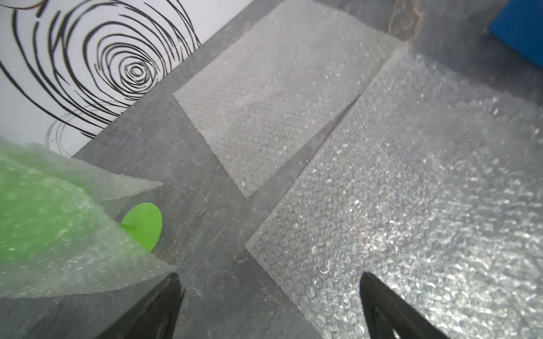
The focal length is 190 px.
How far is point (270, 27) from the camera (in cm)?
35.6
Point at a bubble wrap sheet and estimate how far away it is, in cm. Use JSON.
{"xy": [280, 84], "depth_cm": 29.4}
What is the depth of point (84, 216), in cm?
14.4
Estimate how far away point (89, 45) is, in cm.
31.6
